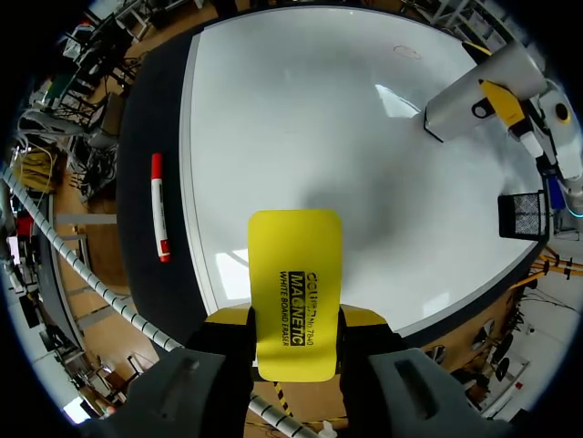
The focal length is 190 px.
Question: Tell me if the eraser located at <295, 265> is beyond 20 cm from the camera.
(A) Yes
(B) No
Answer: B

